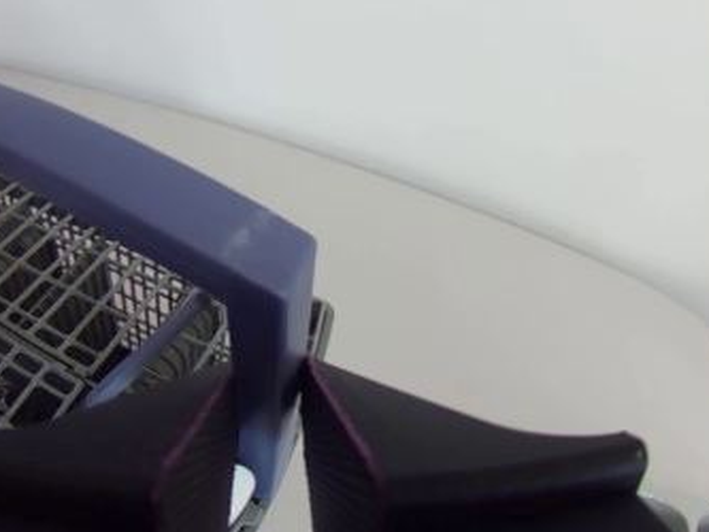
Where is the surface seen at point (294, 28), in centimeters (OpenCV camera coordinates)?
(-5.2, -22.9, 42.5)

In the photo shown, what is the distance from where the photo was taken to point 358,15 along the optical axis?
0.41 metres

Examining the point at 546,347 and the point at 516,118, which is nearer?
the point at 546,347

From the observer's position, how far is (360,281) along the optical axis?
377 mm

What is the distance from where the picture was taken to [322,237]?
15.86 inches

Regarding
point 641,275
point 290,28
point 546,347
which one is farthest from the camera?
point 641,275

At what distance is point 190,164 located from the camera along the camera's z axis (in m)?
0.43

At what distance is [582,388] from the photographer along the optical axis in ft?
1.16

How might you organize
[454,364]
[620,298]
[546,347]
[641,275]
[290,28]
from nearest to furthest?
[454,364], [546,347], [290,28], [620,298], [641,275]

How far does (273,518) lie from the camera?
23.3 centimetres

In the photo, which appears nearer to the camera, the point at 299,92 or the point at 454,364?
the point at 454,364

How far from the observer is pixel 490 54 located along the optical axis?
1.323 feet

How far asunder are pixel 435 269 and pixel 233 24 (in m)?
0.31

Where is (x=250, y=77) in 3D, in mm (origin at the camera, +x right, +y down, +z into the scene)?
(-104, -196, 468)

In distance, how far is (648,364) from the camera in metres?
0.40

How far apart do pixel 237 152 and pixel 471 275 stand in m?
0.25

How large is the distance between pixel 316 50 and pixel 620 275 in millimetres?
404

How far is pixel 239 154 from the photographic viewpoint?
0.46 meters

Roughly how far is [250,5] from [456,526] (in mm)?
479

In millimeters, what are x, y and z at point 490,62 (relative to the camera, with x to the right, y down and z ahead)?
(131, -184, 408)

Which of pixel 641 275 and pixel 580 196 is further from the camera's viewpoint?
pixel 641 275

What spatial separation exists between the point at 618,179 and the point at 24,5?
72.7 cm

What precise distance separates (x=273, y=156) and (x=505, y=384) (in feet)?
1.00
